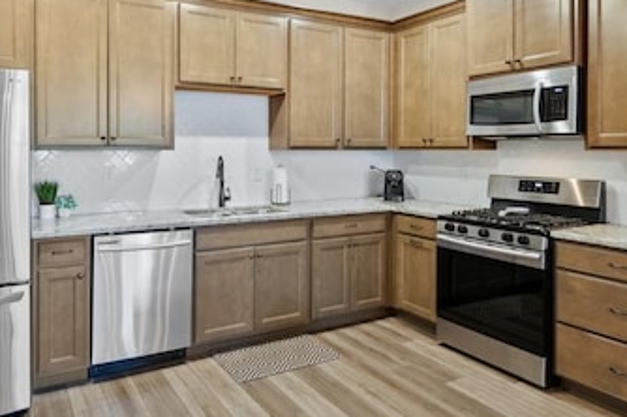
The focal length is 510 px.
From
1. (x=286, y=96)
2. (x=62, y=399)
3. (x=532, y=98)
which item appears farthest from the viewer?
(x=286, y=96)

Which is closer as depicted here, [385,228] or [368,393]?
[368,393]

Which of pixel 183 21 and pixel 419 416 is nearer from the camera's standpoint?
pixel 419 416

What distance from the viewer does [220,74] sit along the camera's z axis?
362 centimetres

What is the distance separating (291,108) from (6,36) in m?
2.10

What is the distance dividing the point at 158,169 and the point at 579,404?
2.93m

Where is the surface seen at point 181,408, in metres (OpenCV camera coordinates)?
(-0.72, 1.04, 2.78)

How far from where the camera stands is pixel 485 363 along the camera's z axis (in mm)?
3528

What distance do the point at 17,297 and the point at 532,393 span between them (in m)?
2.83

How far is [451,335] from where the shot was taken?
146 inches

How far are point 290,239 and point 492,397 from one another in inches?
60.1

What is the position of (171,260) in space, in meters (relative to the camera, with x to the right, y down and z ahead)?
(-0.91, 0.31, 3.18)

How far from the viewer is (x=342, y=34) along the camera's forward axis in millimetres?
4234

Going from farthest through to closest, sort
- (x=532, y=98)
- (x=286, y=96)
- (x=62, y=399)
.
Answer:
(x=286, y=96) > (x=532, y=98) > (x=62, y=399)

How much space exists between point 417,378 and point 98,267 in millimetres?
2003

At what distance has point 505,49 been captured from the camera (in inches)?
134

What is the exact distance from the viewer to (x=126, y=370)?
124 inches

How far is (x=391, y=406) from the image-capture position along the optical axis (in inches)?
116

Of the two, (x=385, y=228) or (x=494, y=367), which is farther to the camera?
(x=385, y=228)

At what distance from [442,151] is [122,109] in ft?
8.83

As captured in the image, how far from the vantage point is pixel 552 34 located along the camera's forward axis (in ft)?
10.4

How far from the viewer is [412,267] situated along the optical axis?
4.07 m

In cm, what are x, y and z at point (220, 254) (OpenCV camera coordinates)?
(-64, 29, 340)
